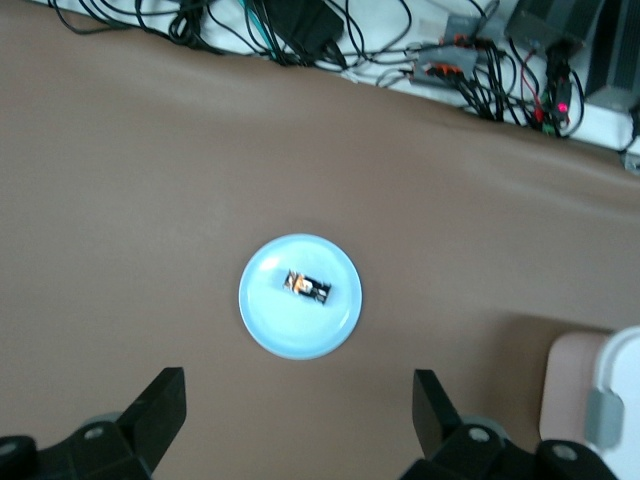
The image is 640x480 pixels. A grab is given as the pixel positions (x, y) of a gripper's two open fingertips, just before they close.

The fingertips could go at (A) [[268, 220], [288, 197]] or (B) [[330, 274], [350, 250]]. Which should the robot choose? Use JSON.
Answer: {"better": "B", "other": "misses"}

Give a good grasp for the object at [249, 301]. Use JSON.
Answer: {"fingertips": [[235, 288], [258, 294]]}

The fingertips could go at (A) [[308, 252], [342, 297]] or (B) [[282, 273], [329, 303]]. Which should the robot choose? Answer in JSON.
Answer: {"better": "B", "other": "slips"}

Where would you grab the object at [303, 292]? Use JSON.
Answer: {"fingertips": [[300, 301], [312, 271]]}

